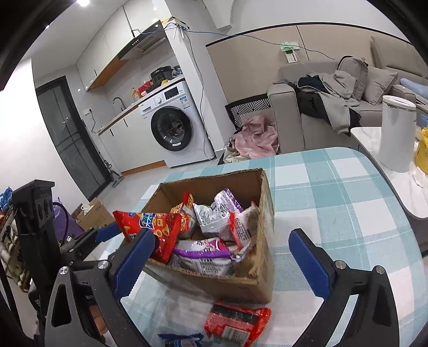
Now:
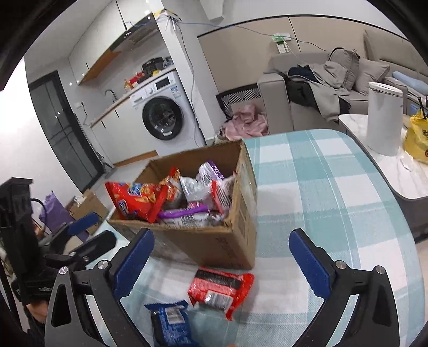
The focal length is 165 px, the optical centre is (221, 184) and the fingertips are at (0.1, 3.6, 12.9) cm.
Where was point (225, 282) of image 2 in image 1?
[242, 317]
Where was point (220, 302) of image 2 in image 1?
[237, 337]
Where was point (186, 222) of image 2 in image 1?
[205, 264]
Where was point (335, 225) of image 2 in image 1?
[352, 256]
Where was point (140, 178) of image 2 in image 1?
[151, 203]
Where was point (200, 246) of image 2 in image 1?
[218, 286]
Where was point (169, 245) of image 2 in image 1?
[185, 282]
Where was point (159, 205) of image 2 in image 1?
[173, 238]
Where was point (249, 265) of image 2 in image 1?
[267, 301]
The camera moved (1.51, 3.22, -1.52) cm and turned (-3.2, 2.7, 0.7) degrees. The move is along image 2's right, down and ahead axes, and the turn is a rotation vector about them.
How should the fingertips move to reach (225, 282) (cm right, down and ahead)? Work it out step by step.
Same point in image 1: (242, 317)
Lens distortion: too large to triangulate
Depth by eye ≈ 16.6 cm
Right of the camera ≈ 0.4 cm
Down from the camera ≈ 11.3 cm
Offset = (right, down, depth) - fingertips = (0.4, 11.3, 16.6) - (0.1, 3.6, 12.9) = (0.3, 7.7, 3.7) cm
Between the fingers? no
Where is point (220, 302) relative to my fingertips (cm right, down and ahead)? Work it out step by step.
Same point in image 1: (237, 337)
Lens distortion: too large to triangulate
Depth by eye ≈ 14.8 cm
Right of the camera ≈ -0.1 cm
Down from the camera ≈ 13.0 cm
Offset = (right, down, depth) - fingertips = (-0.1, 13.0, 14.8) - (0.1, 3.6, 12.9) = (-0.2, 9.4, 1.9) cm
Between the fingers? no
